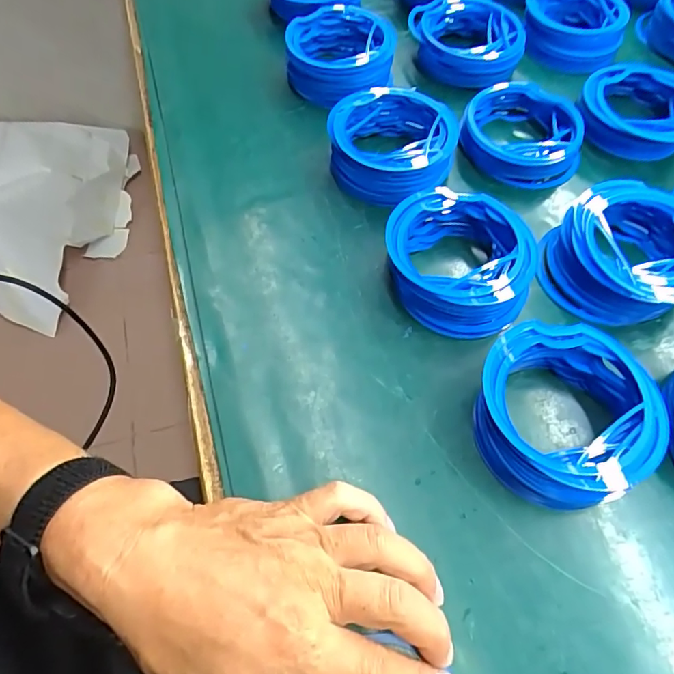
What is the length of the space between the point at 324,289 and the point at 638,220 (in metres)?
0.248

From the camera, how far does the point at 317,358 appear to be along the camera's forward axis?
0.337m

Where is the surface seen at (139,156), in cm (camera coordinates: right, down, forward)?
(-58.4, -53.4, 148.0)

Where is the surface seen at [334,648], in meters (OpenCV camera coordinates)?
(-0.001, 0.135, 0.222)

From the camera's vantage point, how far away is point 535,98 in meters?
0.444

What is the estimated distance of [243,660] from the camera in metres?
0.213

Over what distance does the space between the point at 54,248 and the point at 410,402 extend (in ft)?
3.724

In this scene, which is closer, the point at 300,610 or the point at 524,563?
the point at 300,610

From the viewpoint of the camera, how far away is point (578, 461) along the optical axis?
0.275 metres

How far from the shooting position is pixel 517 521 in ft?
0.959

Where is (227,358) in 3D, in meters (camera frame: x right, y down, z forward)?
(-0.073, 0.014, 0.337)

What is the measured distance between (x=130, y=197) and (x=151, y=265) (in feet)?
0.769

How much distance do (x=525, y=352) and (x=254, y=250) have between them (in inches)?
8.04

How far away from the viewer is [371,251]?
1.240 ft

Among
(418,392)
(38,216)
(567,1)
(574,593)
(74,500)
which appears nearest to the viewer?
(74,500)

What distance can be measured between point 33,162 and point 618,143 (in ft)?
4.207

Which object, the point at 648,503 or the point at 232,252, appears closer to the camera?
the point at 648,503

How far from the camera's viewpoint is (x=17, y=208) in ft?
3.805

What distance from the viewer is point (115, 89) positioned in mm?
1356

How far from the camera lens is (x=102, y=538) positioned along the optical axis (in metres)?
0.231

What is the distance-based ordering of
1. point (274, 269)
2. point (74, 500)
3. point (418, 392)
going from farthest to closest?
point (274, 269)
point (418, 392)
point (74, 500)

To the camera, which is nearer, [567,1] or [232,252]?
[232,252]

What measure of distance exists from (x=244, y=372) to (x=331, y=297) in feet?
0.268
